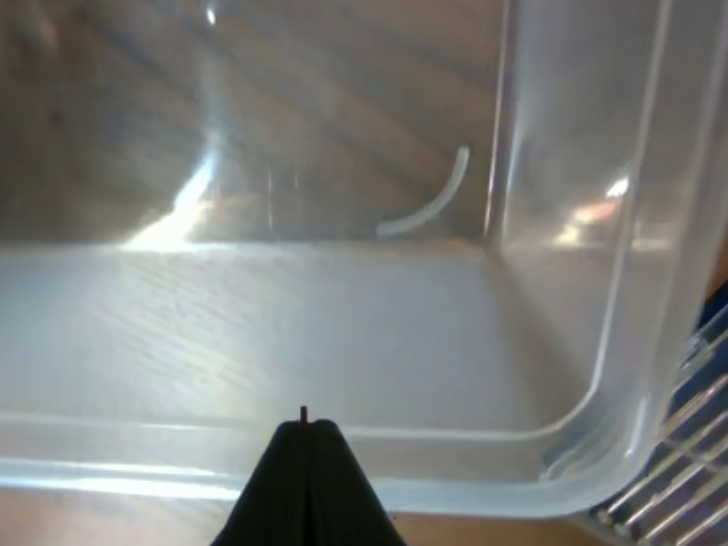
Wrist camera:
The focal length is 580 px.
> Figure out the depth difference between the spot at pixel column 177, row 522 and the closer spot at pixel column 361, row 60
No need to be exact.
Roughly 3in.
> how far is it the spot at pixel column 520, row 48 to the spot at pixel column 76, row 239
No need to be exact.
Roughly 6in.
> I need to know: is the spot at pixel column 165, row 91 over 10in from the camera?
No.
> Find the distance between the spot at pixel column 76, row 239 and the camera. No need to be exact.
Roughly 8in.
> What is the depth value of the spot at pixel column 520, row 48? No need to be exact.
Roughly 7in.
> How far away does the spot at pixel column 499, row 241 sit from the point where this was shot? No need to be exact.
Roughly 8in.
